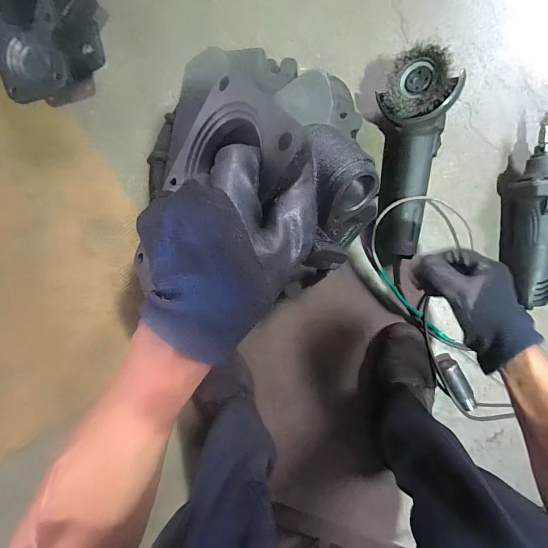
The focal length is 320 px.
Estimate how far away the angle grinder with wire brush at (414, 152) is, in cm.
48.8
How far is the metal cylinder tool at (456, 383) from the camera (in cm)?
57.2
